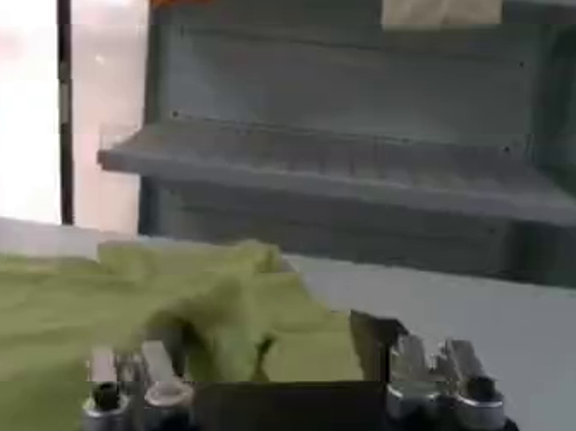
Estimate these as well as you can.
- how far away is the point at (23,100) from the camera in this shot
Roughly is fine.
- ~66 inches
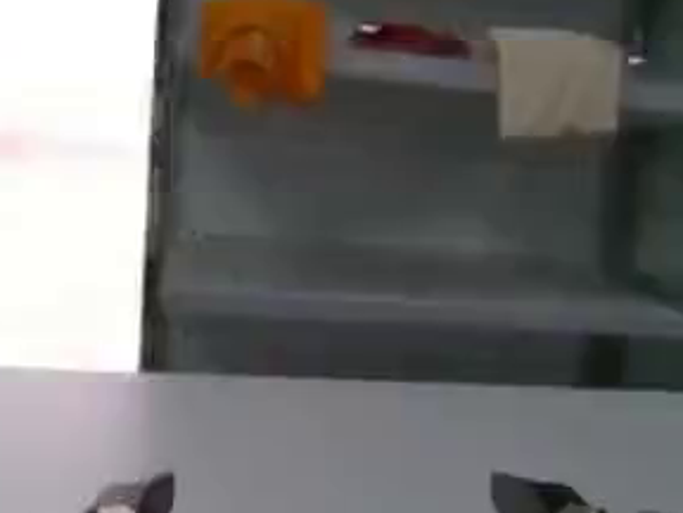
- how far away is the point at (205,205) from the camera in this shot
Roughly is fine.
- ~59 inches
